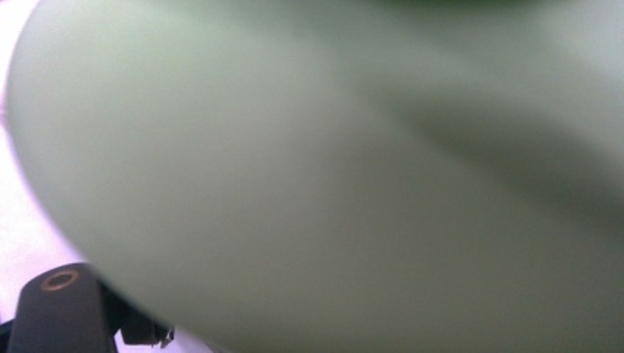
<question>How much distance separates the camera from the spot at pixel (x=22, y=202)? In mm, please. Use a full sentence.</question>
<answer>Seen from the camera, the spot at pixel (x=22, y=202) lies at a depth of 261 mm.</answer>
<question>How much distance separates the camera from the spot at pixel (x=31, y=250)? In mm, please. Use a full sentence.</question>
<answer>Seen from the camera, the spot at pixel (x=31, y=250) lies at a depth of 238 mm.</answer>
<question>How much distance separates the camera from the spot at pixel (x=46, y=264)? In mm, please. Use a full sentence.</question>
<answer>Seen from the camera, the spot at pixel (x=46, y=264) lies at a depth of 233 mm.</answer>
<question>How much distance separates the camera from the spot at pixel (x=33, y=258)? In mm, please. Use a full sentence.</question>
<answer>Seen from the camera, the spot at pixel (x=33, y=258) lies at a depth of 235 mm.</answer>
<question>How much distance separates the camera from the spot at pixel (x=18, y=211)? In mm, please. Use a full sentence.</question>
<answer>Seen from the camera, the spot at pixel (x=18, y=211) lies at a depth of 257 mm.</answer>
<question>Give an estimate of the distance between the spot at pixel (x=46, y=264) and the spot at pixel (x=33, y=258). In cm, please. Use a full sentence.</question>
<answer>The spot at pixel (x=33, y=258) lies at a distance from the spot at pixel (x=46, y=264) of about 1.3 cm.</answer>
